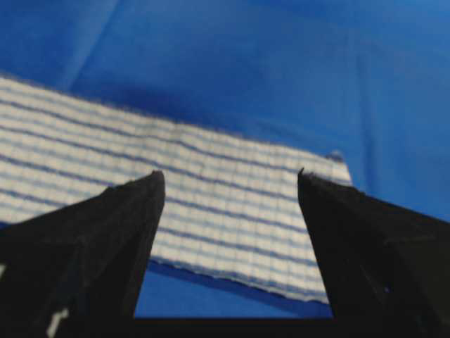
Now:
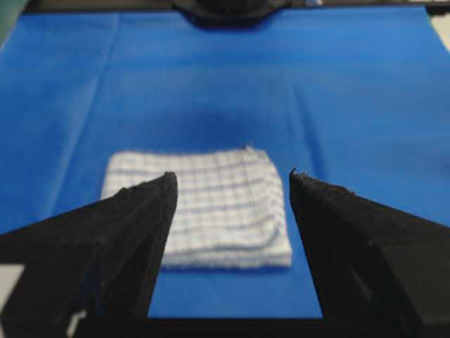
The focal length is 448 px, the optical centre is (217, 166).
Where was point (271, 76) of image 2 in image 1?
[328, 43]
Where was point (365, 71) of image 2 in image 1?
[439, 65]
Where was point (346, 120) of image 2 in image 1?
[408, 121]
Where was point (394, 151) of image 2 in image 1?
out of view
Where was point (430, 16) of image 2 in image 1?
out of view
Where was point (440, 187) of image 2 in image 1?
out of view
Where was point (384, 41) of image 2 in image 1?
out of view
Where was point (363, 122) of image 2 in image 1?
[428, 129]
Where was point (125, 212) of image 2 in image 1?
on the gripper
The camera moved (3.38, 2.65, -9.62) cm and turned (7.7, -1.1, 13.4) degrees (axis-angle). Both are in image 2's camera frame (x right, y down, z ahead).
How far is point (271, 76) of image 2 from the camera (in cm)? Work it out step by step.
Match in image 1: (328, 43)
Lens distortion: small
Without the rotation = (328, 43) rotated by (-7.7, 1.1, -13.4) degrees = (310, 82)
Disparity in x = 310 - 271 = 39 px
Pixels from centre = 310 - 217 = 93 px
Depth = (focal length · move right - pixels from centre · move ahead) / disparity = (448 · 3.38 - 93 · (-9.62)) / 39 = (1514.24 - (-894.66)) / 39 = 2408.9 / 39 = 61.8 cm
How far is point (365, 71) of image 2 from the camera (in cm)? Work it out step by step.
Match in image 1: (439, 65)
Lens distortion: small
Without the rotation = (439, 65) rotated by (-7.7, 1.1, -13.4) degrees = (421, 77)
Disparity in x = 421 - 365 = 56 px
Pixels from centre = 421 - 217 = 204 px
Depth = (focal length · move right - pixels from centre · move ahead) / disparity = (448 · 3.38 - 204 · (-9.62)) / 56 = (1514.24 - (-1962.48)) / 56 = 3476.72 / 56 = 62.1 cm
